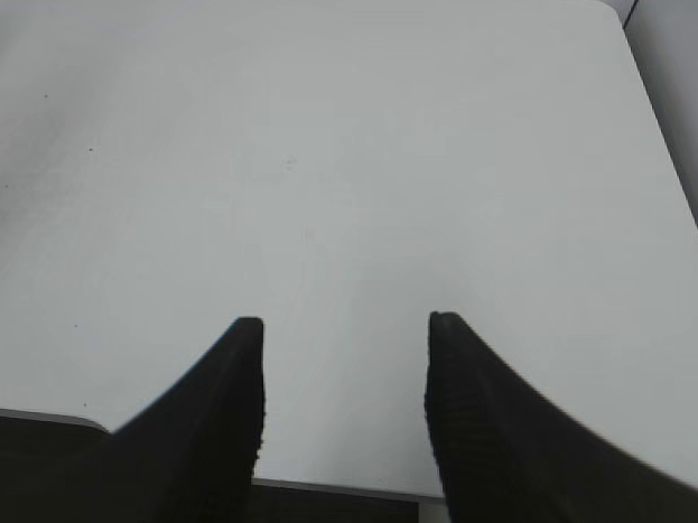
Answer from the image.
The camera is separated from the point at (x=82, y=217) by 17 in.
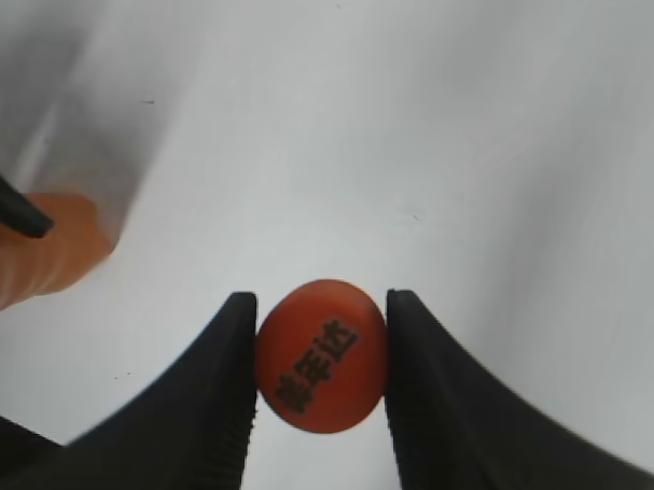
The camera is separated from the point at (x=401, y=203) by 13 in.
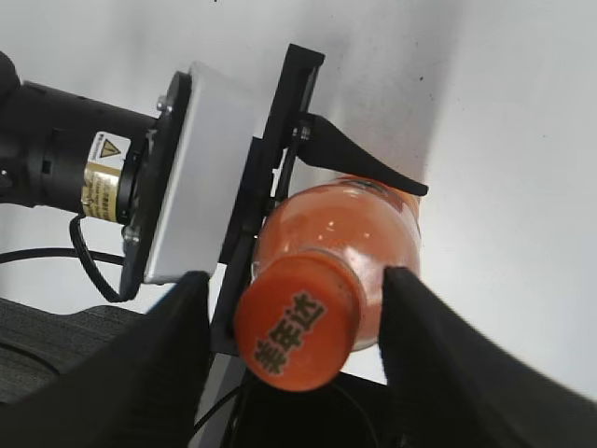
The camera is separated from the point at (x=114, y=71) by 15 in.
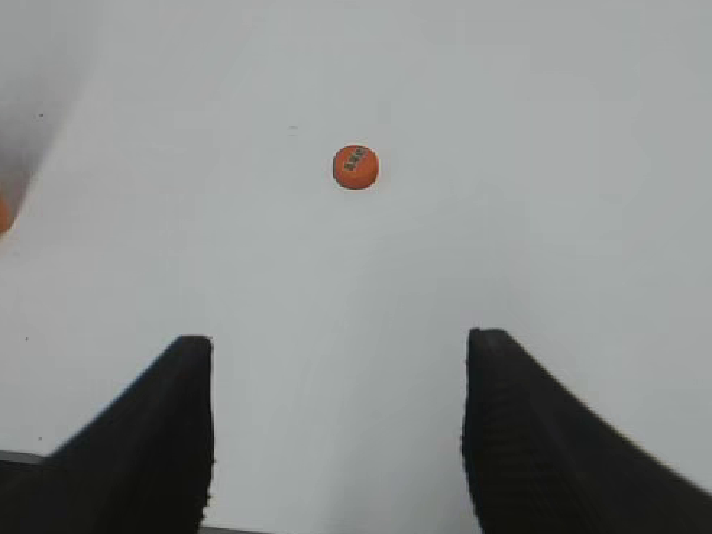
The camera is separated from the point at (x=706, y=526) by 3 in.
